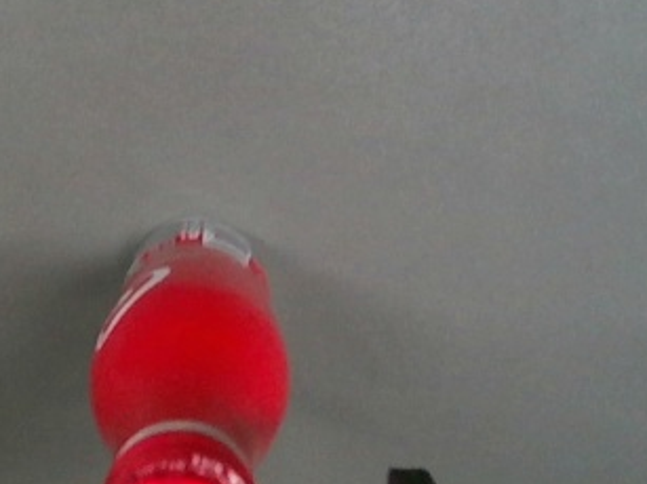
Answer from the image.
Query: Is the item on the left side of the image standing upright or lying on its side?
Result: It is standing upright.
Query: Depth check: which is nearer the camera, the bottle at (186, 428) or pixel (407, 453)?
Result: The bottle at (186, 428)
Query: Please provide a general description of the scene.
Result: A red bottle with white markings is seen from above, toward the lower left of the view. It rests on a plain grey surface that is otherwise largely empty. A small part of a dark object is visible at the bottom edge.
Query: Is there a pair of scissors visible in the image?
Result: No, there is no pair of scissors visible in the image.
